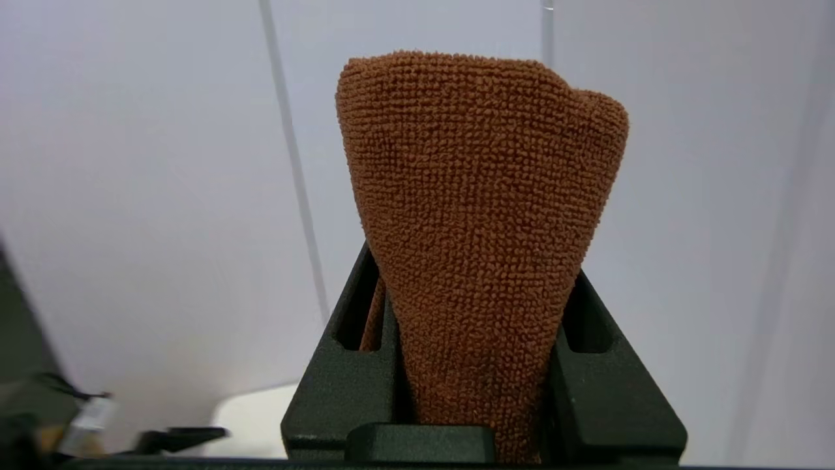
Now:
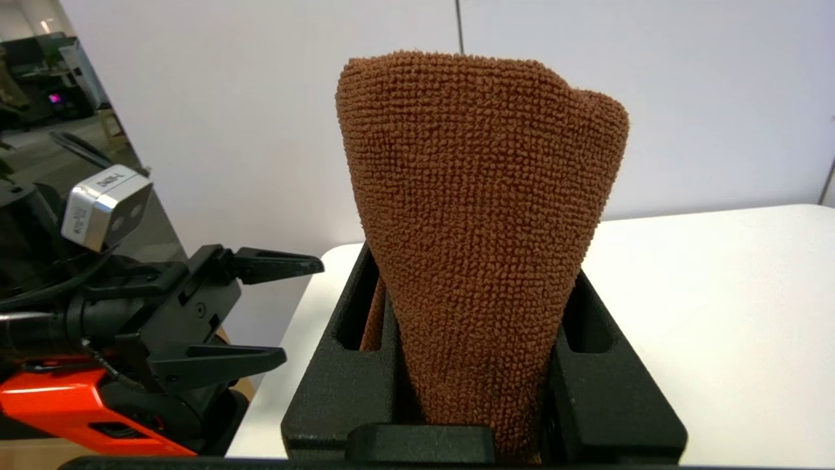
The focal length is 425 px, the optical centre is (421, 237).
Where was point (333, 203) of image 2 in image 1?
[231, 368]
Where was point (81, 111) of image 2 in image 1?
out of view
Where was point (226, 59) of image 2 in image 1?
[149, 276]
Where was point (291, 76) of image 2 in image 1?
[201, 285]
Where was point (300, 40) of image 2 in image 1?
[209, 263]
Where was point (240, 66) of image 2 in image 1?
[160, 281]
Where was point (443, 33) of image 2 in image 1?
[311, 257]
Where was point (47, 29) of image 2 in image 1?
out of view
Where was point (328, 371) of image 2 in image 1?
on the gripper
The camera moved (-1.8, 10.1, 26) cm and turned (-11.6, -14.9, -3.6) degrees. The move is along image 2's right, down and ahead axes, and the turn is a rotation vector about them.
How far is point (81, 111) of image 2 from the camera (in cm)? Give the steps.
In image 1: out of view, so can't triangulate
Depth ~ 448.8 cm
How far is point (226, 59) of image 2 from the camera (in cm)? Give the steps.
In image 1: (149, 276)
Lens distortion: small
Without the rotation = (149, 276) rotated by (11.6, 14.9, 3.6) degrees = (285, 178)
Shift in y = 178 - 59 = 119 px
Pixels from centre = 178 - 237 = -59 px
Depth = (focal length * move down - pixels from centre * move ahead) / shift = (425 * 10.1 - (-59) * 26) / 119 = (4292.5 - (-1534)) / 119 = 5826.5 / 119 = 49.0 cm
